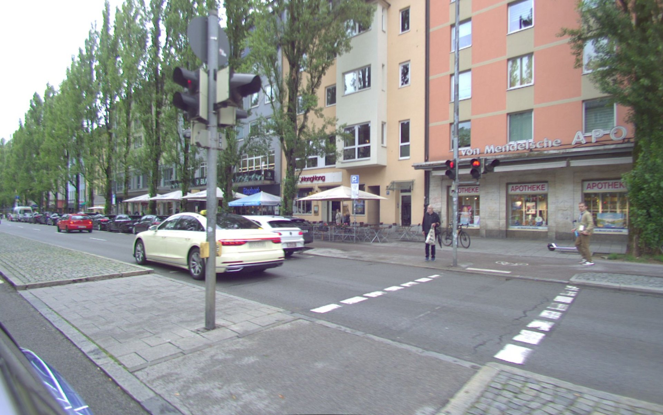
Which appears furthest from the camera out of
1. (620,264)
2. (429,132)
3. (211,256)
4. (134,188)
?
(134,188)

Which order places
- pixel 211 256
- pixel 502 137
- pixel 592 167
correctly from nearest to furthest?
pixel 211 256, pixel 592 167, pixel 502 137

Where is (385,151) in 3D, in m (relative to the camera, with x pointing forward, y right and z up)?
(23.55, 4.03, 3.66)

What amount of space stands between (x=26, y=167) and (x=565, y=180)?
9142cm

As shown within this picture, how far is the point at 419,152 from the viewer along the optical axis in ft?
72.1

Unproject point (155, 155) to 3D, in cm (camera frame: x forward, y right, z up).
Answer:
(3468, -1721, 493)

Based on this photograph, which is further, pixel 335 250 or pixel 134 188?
pixel 134 188

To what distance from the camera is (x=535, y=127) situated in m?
17.5

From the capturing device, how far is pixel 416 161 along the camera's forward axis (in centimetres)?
2207

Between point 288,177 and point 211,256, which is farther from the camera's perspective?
point 288,177

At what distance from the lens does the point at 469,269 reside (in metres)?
9.71

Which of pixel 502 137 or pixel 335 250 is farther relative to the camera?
pixel 502 137

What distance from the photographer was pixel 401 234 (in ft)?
64.3

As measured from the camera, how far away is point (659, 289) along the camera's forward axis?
22.6 feet

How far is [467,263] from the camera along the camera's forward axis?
10.9m

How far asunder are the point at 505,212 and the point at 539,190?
1.90 meters

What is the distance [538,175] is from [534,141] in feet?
5.55

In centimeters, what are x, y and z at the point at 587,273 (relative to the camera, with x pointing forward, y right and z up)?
(876, 664, -166)

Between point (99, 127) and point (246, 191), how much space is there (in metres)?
25.8

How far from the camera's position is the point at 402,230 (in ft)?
75.2

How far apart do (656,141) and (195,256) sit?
44.1 ft

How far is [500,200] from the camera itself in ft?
61.3

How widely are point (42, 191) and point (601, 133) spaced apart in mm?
78222
